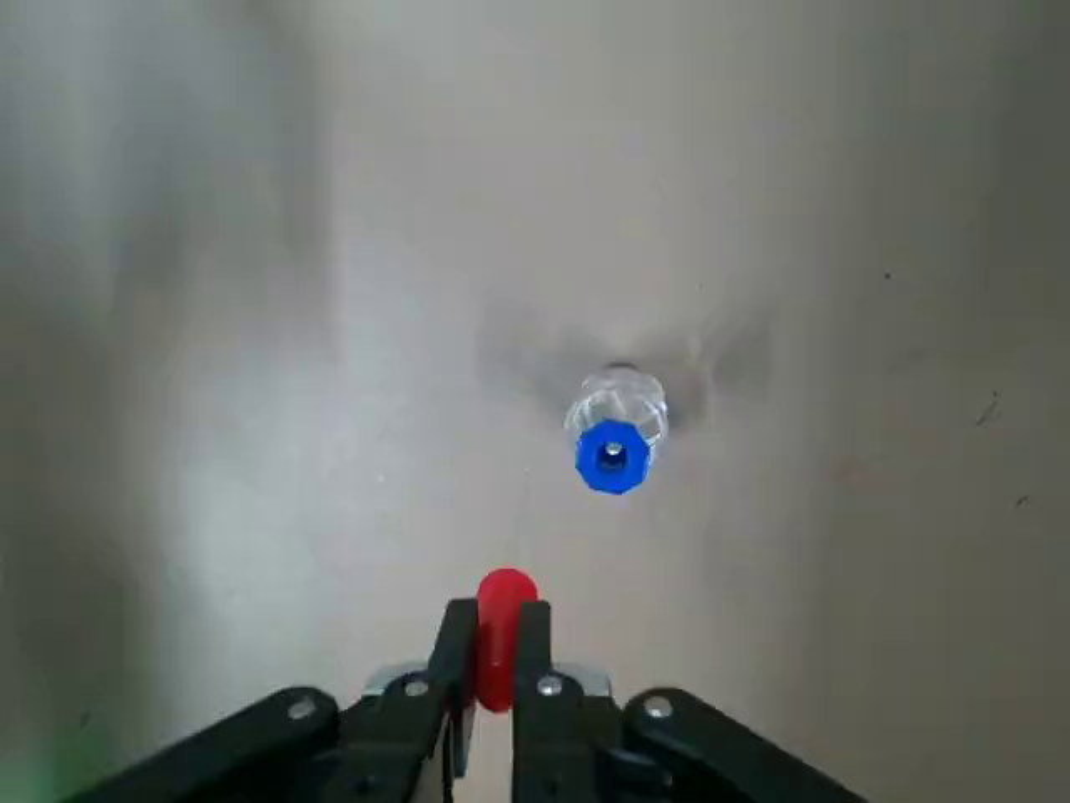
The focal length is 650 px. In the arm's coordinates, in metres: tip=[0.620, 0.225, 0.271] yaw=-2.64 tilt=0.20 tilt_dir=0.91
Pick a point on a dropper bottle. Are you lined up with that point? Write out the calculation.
Dropper bottle: pixel (614, 430)
Spot straight below the gripper: (580, 456)
Error right in the image: about 0.016 m
Error up in the image: about 0.012 m
Image right, in the arm's axes = (cos(yaw), sin(yaw)) = (cos(-2.64), sin(-2.64)) = (-0.877, -0.481)
Image up, in the arm's axes = (-sin(yaw), cos(yaw)) = (0.481, -0.877)
Move = error right * image right + error up * image up = 0.016 * (-0.877, -0.481) + 0.012 * (0.481, -0.877) = (-0.008, -0.018) m
Goal = tip + move = (0.620, 0.225) + (-0.008, -0.018) = (0.612, 0.207) m
Distance to move = sqrt((-0.008)^2 + (-0.018)^2) = 0.01970 m
Lined up (within 0.02 m)? 0.01970 < 0.02, so yes
